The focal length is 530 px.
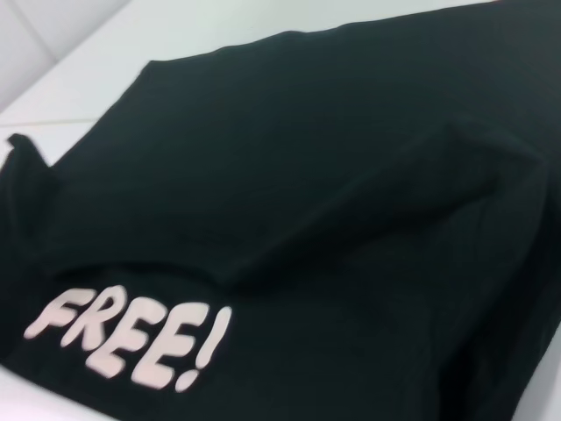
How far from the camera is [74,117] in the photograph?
72.2 cm

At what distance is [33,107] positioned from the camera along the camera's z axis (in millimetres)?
834

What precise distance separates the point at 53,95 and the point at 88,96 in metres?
0.114

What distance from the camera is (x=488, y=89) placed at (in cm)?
40.0

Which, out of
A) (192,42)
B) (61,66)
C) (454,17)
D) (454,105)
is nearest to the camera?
(454,105)

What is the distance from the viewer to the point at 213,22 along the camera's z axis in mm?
769

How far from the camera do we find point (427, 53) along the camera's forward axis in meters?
0.464

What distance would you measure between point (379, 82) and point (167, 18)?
1.785 ft

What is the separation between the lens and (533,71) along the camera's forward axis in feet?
1.302

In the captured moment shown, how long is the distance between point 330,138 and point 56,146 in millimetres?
409

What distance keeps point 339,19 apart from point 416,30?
0.398ft

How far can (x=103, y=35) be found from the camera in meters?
0.975

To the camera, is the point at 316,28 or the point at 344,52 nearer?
the point at 344,52

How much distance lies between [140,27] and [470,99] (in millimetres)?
677

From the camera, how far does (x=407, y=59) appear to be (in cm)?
46.6

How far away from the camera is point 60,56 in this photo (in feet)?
3.138

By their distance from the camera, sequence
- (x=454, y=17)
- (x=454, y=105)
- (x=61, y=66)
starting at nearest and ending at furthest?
(x=454, y=105) < (x=454, y=17) < (x=61, y=66)

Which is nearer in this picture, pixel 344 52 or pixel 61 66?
pixel 344 52

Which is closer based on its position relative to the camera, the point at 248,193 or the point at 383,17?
the point at 248,193

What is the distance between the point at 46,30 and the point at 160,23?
0.709ft

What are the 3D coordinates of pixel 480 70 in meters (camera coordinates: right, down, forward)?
(0.152, -0.111, 0.419)

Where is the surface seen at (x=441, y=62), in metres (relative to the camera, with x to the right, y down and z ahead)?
(0.129, -0.124, 0.445)

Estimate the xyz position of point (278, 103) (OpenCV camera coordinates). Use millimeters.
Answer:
(-7, -98, 476)
